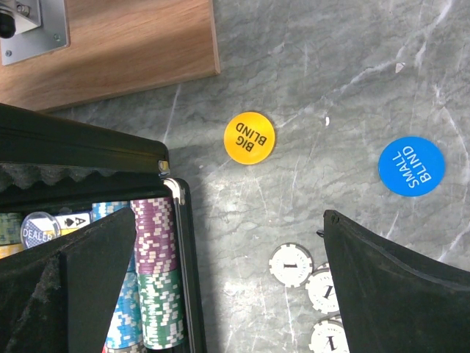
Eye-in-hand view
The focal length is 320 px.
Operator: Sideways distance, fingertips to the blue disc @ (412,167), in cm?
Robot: I'd say 15 cm right.
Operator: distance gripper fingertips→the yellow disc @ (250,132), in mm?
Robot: Close to 166 mm.
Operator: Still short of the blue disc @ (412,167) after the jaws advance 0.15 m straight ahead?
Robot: no
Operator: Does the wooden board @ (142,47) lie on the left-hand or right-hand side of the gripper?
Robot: My answer: left.
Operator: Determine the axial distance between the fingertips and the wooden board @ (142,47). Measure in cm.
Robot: The wooden board @ (142,47): 23 cm.
